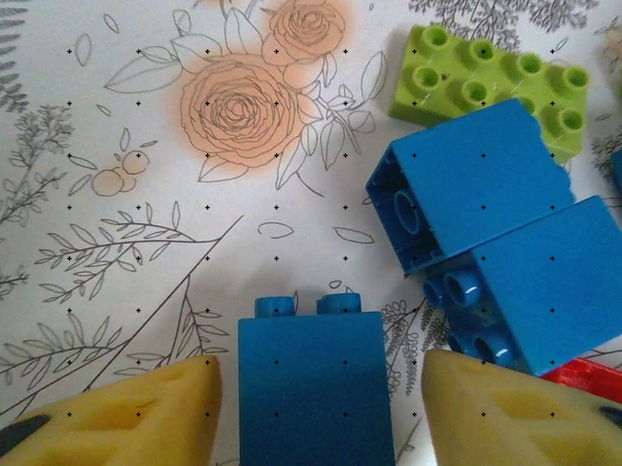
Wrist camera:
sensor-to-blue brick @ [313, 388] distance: 7.8 centimeters.
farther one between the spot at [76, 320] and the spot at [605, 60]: The spot at [605, 60].
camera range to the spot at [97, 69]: 12.7 centimeters.
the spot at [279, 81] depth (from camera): 13.1 centimeters.
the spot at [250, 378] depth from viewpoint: 7.8 centimeters.
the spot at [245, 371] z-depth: 7.9 centimeters.
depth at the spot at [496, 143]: 9.6 centimeters.
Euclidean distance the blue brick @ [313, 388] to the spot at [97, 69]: 12.4 centimeters.
